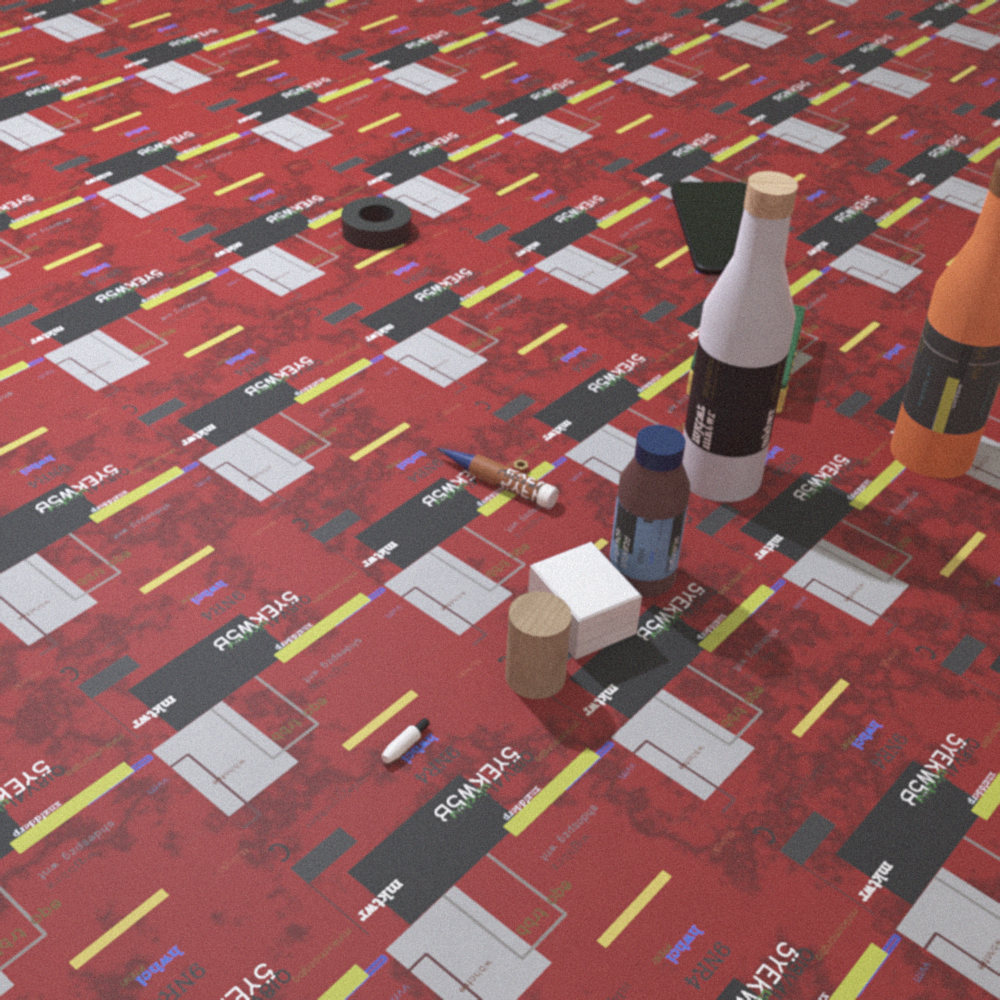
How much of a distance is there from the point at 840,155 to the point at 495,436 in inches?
23.22

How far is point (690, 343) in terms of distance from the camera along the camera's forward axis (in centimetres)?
111.3

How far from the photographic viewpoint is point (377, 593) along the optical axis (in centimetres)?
88.1

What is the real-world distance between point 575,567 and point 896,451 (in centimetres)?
29.7

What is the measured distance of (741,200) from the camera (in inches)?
50.52

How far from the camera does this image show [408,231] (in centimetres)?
121.6

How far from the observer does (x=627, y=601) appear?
32.87 inches

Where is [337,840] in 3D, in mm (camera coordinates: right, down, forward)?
(-87, 183, 737)

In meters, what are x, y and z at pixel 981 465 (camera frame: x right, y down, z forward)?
(0.354, -0.025, 1.005)

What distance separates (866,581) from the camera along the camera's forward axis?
906mm

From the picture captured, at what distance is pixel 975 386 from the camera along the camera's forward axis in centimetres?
93.9

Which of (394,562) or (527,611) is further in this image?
(394,562)

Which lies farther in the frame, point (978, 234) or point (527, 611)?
point (978, 234)

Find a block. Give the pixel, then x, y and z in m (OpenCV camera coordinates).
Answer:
(589, 597), at (0.055, 0.059, 0.835)

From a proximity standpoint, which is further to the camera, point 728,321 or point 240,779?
point 728,321

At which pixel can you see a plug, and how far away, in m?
(404, 741), 0.779 m

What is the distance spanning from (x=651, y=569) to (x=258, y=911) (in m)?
0.324

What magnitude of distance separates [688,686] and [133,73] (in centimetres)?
99.3

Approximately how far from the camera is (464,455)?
97.1 cm
